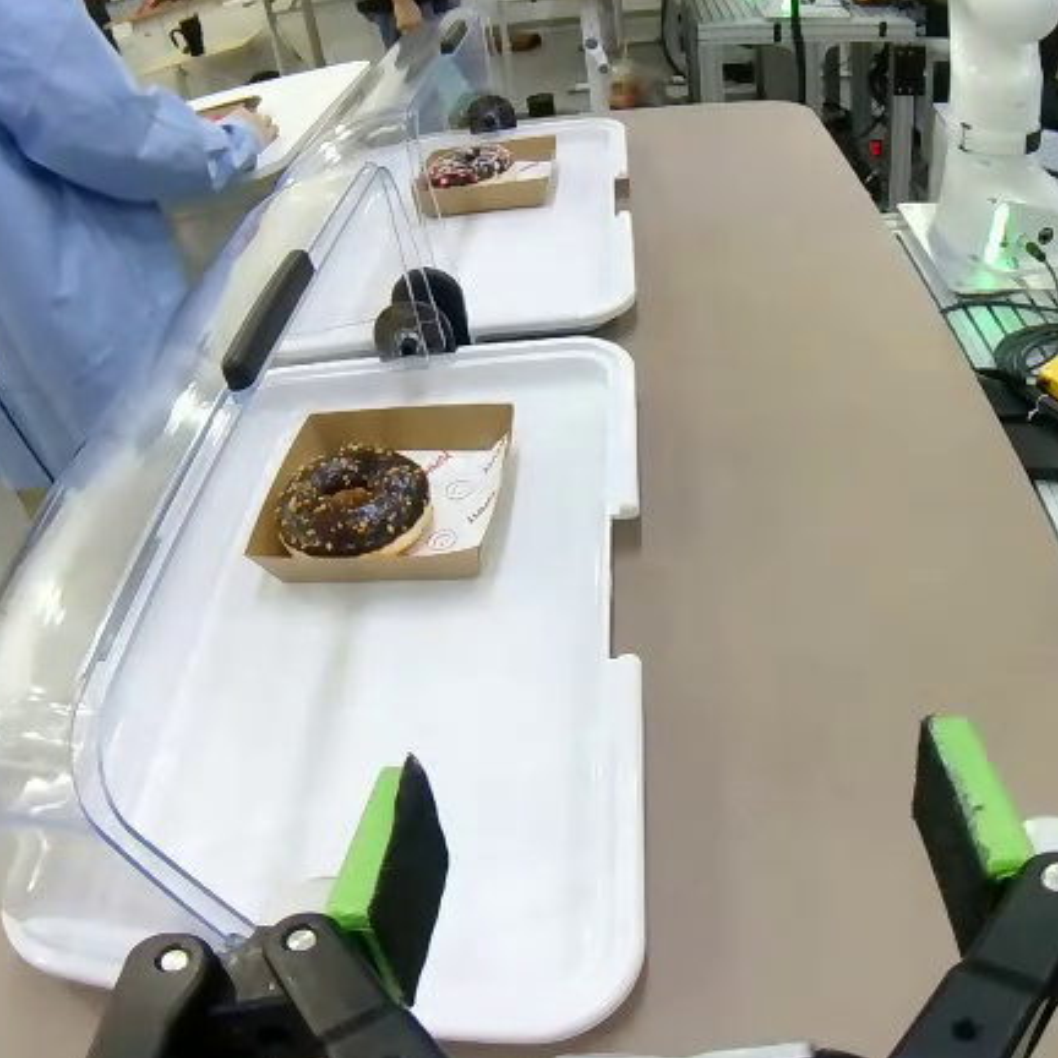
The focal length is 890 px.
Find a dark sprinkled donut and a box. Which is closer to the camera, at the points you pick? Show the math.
Dark sprinkled donut: at (478, 162), depth ≈ 86.5 cm
Box: at (466, 437), depth ≈ 56.7 cm
Compare the depths: 56.7 < 86.5
Closer to the camera: box
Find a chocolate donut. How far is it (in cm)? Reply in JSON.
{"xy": [358, 500], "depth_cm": 50.7}
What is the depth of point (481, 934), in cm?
33.5
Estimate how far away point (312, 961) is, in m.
0.08
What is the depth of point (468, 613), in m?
0.47
